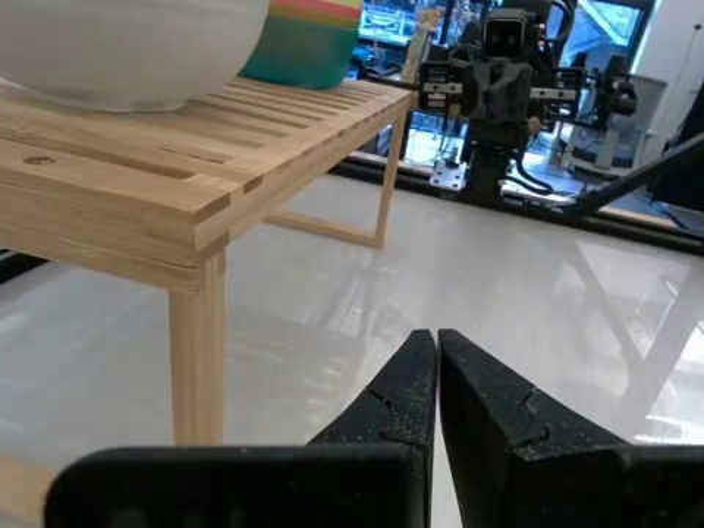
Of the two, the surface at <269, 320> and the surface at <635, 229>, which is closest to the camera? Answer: The surface at <269, 320>.
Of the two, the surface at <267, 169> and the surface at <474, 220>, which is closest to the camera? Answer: The surface at <267, 169>.
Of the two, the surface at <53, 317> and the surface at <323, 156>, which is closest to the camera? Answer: The surface at <323, 156>.
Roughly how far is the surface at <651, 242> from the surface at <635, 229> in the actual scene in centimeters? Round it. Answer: 3 cm.
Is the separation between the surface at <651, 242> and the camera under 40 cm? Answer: No.
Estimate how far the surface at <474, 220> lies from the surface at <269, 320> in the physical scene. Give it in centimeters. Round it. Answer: 39 cm.
